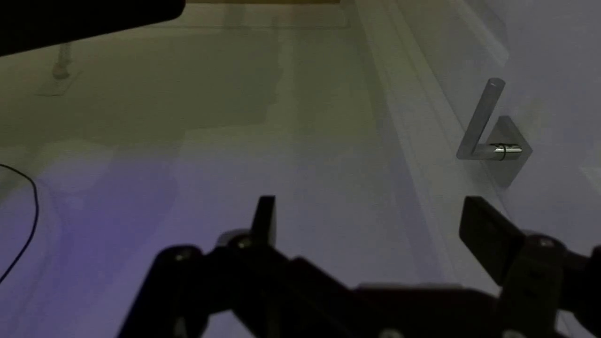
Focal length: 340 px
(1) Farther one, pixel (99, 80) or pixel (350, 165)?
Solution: pixel (99, 80)
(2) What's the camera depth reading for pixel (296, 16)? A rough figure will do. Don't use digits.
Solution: one thousand two hundred twenty millimetres
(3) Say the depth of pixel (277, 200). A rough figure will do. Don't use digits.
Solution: six hundred forty-six millimetres
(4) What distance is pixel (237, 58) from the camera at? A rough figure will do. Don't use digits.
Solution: one thousand eight millimetres
